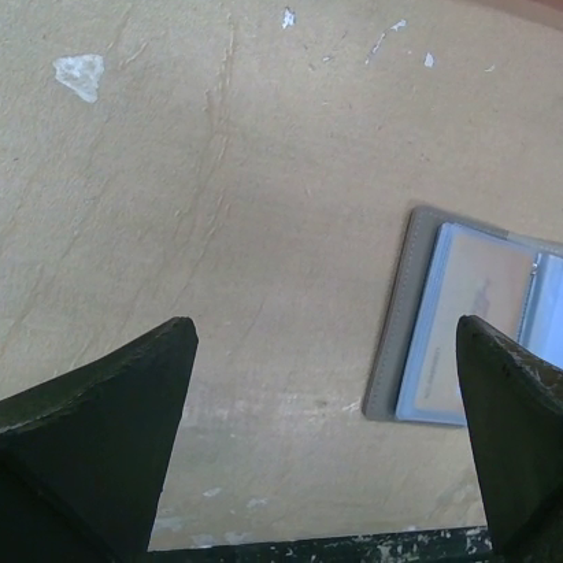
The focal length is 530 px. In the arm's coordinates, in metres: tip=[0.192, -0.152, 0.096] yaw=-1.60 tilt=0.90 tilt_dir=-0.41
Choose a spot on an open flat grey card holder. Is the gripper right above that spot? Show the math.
Open flat grey card holder: pixel (511, 318)
Spot straight below the gripper: (247, 295)
Error right in the image ≈ 0.135 m
Error up in the image ≈ -0.017 m
Image right, in the arm's axes = (cos(yaw), sin(yaw)) = (cos(-1.60), sin(-1.60)) = (-0.029, -1.000)
Image up, in the arm's axes = (-sin(yaw), cos(yaw)) = (1.000, -0.029)
Move = error right × image right + error up × image up = 0.135 × (-0.029, -1.000) + (-0.017) × (1.000, -0.029) = (-0.021, -0.135) m
Goal = tip + move = (0.192, -0.152) + (-0.021, -0.135) = (0.171, -0.287) m
Distance to move = √((-0.021)² + (-0.135)²) = 0.137 m
Lined up (within 0.02 m)? 0.137 ≥ 0.02, so no
